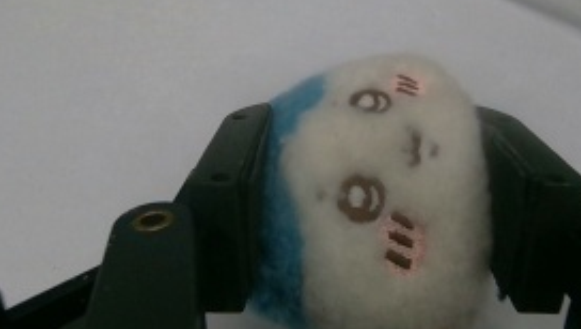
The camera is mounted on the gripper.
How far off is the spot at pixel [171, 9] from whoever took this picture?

about 6.9 inches

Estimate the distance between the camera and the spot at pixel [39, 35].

about 6.9 inches

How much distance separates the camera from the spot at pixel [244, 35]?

about 6.5 inches

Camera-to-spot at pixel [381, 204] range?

about 3.1 inches

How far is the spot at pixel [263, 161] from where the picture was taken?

about 3.4 inches

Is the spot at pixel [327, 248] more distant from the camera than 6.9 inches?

no

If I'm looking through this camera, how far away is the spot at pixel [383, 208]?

about 3.1 inches

